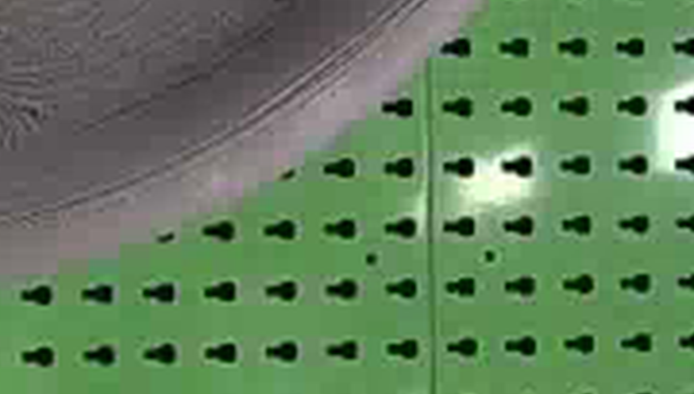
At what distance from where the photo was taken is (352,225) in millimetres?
702

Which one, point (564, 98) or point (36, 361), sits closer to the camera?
point (36, 361)

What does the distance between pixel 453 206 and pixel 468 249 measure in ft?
0.123

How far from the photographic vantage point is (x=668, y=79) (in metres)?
0.742

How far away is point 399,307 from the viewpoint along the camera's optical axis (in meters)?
0.696

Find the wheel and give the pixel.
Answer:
(213, 168)

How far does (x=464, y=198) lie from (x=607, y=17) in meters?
0.197

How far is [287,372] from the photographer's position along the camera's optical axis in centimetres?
67.8

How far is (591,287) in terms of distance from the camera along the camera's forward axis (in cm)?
72.6

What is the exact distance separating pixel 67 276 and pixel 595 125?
1.504ft

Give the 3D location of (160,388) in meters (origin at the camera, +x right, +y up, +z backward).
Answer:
(-0.153, -0.156, -0.663)

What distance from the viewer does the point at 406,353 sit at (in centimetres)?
70.4

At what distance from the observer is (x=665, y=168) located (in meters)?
0.736

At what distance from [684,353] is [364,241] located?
0.945 ft

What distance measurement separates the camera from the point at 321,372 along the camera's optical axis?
2.239 ft

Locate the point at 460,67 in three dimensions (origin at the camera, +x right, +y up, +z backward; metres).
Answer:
(0.093, 0.107, -0.720)
